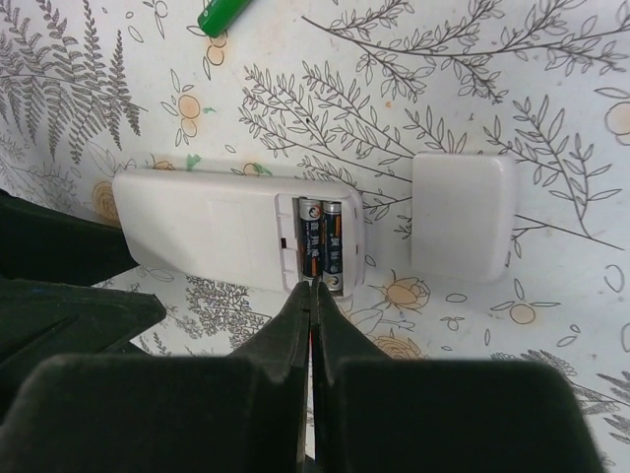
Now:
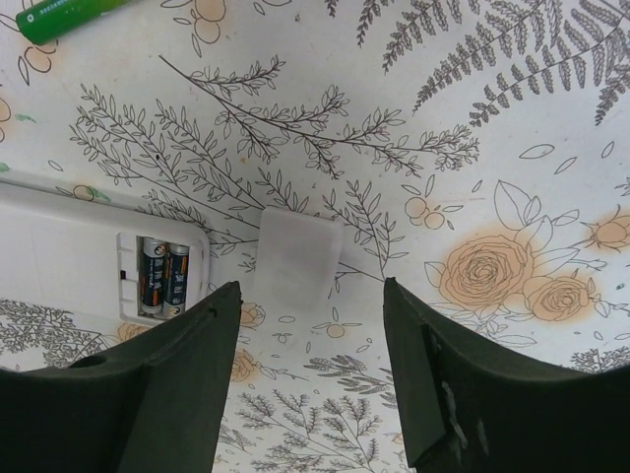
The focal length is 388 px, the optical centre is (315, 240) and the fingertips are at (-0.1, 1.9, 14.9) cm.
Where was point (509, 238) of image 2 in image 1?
out of view
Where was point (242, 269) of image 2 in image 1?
[399, 235]
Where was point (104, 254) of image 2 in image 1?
[266, 221]
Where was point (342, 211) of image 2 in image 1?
[511, 143]
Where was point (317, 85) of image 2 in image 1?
out of view
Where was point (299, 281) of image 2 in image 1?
[466, 244]
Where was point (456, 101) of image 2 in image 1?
out of view
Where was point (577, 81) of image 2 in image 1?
out of view
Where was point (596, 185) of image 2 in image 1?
out of view
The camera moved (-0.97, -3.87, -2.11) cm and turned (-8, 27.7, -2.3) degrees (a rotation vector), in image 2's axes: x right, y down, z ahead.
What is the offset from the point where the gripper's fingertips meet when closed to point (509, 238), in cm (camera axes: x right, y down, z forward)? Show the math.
In image 1: out of view, so can't triangulate
Depth by eye ~ 16.6 cm
Right of the camera = (x - centre x) * depth / focal length = (509 - 315) * 16.6 / 388 = 8.3 cm
Down from the camera = (y - centre y) * depth / focal length = (238 - 240) * 16.6 / 388 = -0.1 cm
Offset = (right, down, depth) - fingertips = (8.3, -0.1, 16.6) - (-0.1, 1.9, 14.9) = (8.4, -2.0, 1.7) cm
Would the fingertips close on that exact spot? no
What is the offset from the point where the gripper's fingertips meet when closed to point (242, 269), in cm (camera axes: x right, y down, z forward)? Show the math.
In image 1: (399, 235)
Lens distortion: small
With the camera's turn undone = (399, 235) rotated by (8, -27.7, 2.3) degrees = (208, 178)
Disparity in y = 178 - 269 = -91 px
Pixels from centre = 178 - 240 = -62 px
Depth = (focal length * move down - pixels from centre * move ahead) / disparity = (388 * (-3.87) - (-62) * (-2.11)) / (-91) = (-1501.56 - 130.82) / (-91) = -1632.38 / (-91) = 17.9 cm
Right of the camera = (x - centre x) * depth / focal length = (242 - 315) * 17.9 / 388 = -3.4 cm
Down from the camera = (y - centre y) * depth / focal length = (269 - 240) * 17.9 / 388 = 1.3 cm
Offset = (right, down, depth) - fingertips = (-3.4, 1.3, 17.9) - (-0.1, 1.9, 14.9) = (-3.3, -0.6, 3.0) cm
Would the fingertips close on that exact spot? no
